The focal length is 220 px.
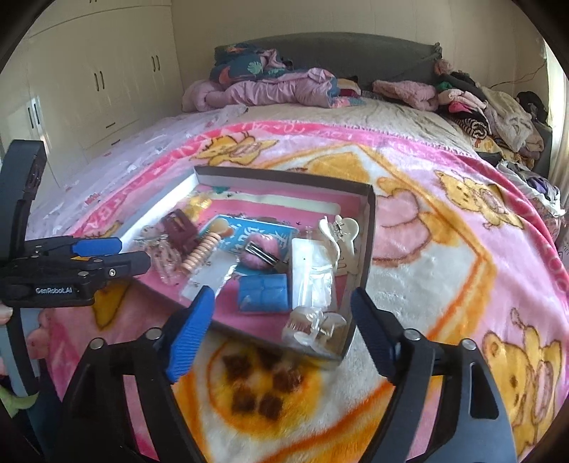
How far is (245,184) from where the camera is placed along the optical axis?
344 mm

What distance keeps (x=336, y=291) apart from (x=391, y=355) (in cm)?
13.6

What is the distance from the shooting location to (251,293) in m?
0.176

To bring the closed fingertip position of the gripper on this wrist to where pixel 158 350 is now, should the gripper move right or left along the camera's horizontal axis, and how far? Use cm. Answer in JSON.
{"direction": "left", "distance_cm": 4.7}

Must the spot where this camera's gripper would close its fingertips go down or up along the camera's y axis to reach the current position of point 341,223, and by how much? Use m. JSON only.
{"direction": "up", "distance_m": 0.048}

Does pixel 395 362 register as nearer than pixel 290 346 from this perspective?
Yes

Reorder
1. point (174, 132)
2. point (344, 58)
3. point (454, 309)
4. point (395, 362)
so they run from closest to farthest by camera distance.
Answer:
1. point (395, 362)
2. point (454, 309)
3. point (174, 132)
4. point (344, 58)

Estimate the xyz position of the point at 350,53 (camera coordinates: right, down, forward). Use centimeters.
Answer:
(56.9, -150.4, 129.4)

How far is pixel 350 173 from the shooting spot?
1.232ft

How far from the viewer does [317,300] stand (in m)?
0.175

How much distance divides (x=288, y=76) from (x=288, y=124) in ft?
2.403

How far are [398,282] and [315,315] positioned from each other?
0.109m

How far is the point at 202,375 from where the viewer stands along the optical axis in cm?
14.6

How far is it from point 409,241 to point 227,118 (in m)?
0.965

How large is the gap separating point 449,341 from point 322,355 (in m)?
0.127

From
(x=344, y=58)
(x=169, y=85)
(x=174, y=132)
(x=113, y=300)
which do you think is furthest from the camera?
(x=169, y=85)

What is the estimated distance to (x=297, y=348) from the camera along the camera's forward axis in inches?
4.99

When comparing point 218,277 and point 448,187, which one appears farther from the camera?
point 448,187

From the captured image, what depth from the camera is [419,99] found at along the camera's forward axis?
3.355 feet

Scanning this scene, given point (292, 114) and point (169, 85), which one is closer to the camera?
point (292, 114)

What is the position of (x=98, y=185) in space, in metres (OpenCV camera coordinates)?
(-0.576, -0.150, 0.489)

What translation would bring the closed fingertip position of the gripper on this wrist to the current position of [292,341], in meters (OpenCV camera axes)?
(0.006, 0.037, 0.008)

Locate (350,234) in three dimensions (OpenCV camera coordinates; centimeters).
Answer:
(6.6, 0.1, 20.5)

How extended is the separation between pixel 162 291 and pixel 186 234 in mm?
73

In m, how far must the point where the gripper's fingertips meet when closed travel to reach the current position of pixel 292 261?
0.068

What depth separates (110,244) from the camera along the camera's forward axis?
18.3cm

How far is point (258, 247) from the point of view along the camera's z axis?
20.9cm
